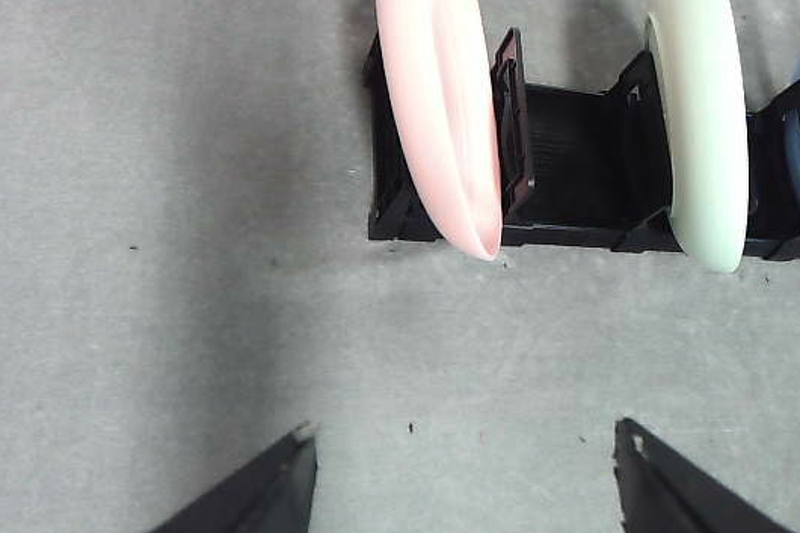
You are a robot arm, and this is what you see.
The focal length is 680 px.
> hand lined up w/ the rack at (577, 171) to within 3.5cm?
No.
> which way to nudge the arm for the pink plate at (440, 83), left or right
Left.
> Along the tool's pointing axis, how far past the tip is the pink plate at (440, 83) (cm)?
18.8cm.
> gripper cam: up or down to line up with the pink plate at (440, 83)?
Up.
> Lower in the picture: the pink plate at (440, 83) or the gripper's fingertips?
The gripper's fingertips.
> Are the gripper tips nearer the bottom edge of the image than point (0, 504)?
No.
